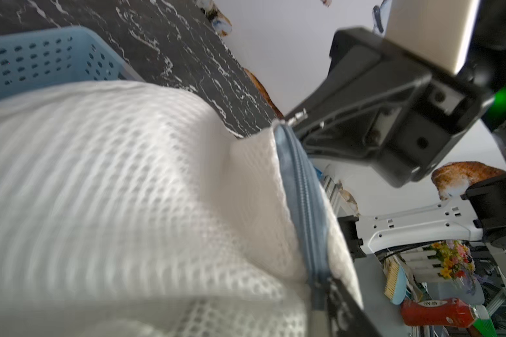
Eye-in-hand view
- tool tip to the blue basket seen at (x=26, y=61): 40.3cm
